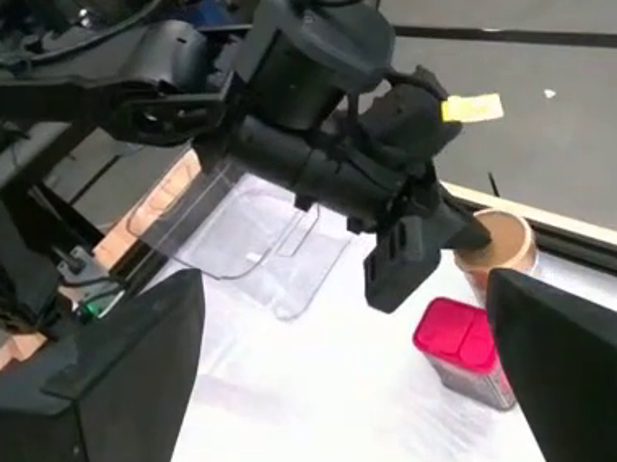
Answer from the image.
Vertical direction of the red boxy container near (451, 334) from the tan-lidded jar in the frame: down
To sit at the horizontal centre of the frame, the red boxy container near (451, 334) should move left.
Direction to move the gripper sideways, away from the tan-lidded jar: left.
